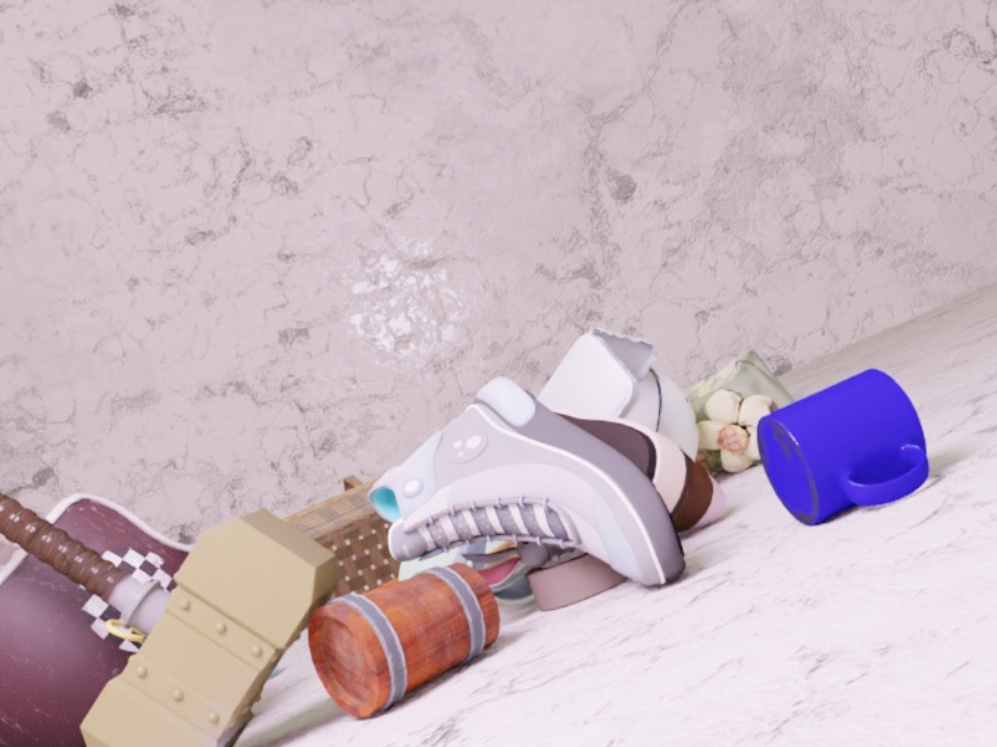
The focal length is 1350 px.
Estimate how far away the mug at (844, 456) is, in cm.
89.2
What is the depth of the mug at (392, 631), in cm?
93.8
